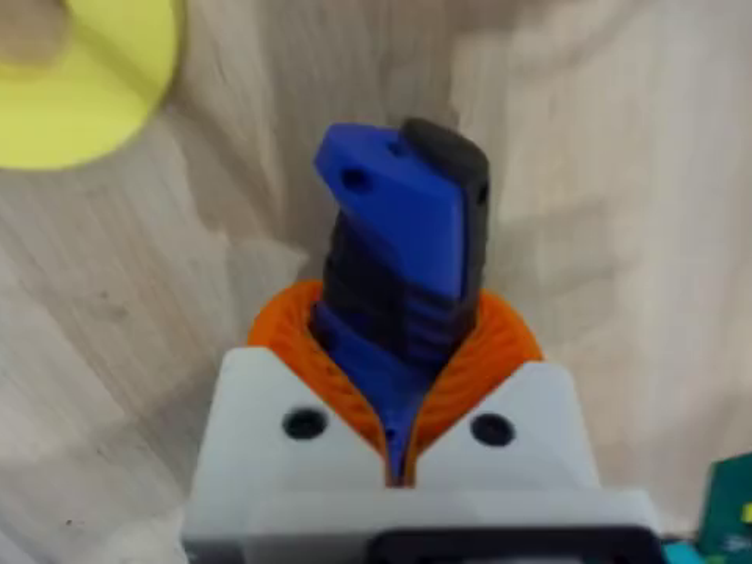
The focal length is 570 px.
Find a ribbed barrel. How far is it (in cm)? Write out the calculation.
Position in the image: (397, 204)
Edge pixels: (319, 299), (479, 304)
Apparent size = √((479 - 319)² + (304 - 299)²) = 160 px
Physical size ≈ 4.7 cm
Distance = focal length · physical size / apparent size = 570 · 4.7 / 160 = 16.7 cm
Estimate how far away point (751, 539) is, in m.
0.400
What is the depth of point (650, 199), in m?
0.235
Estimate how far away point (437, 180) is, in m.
0.156
